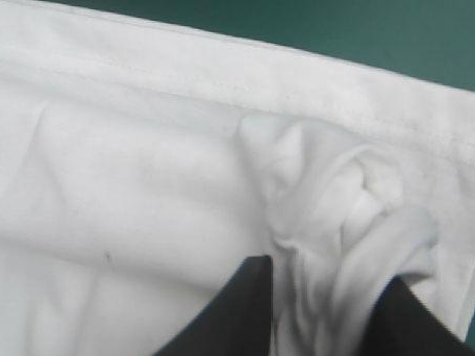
So is the cloth at pixel x=124, y=203 left of the fingers, or right of them? Tell me briefly.
Left, I think.
Report the distance the cloth at pixel x=124, y=203 lies ahead of the fingertips along the gripper's heading. [m] Tell me briefly.
Around 0.058 meters to go.
